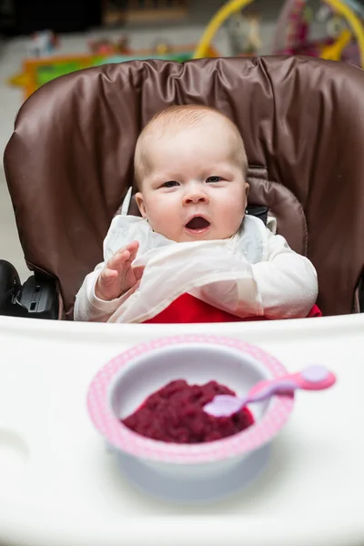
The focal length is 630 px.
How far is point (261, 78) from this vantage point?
1.17m

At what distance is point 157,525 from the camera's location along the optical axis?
1.61 ft

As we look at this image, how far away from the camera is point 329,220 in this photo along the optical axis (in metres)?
1.09

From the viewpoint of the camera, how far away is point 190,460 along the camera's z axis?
0.48m

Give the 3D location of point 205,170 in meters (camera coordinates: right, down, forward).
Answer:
(0.04, -0.17, 1.03)

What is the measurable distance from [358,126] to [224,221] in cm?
28

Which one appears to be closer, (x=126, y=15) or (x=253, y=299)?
(x=253, y=299)

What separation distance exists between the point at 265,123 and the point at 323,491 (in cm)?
78

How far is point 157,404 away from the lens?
1.82 feet

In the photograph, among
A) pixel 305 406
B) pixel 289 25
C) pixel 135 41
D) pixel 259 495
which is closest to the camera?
pixel 259 495

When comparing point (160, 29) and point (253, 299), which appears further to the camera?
point (160, 29)

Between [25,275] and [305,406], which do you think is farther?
[25,275]

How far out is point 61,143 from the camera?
1.11 m

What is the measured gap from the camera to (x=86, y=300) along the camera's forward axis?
1.02 meters

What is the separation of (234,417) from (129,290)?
1.52 feet

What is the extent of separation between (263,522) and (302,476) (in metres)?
0.07

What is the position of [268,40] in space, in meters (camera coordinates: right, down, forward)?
(0.57, -1.52, 4.13)

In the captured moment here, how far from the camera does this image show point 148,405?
1.82ft

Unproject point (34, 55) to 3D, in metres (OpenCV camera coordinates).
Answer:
(-0.88, -1.30, 3.77)

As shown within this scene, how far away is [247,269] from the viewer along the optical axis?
914mm

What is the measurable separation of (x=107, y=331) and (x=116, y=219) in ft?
1.39

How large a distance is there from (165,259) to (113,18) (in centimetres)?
446

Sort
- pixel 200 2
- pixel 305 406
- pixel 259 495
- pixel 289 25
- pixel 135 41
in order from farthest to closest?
pixel 200 2
pixel 135 41
pixel 289 25
pixel 305 406
pixel 259 495
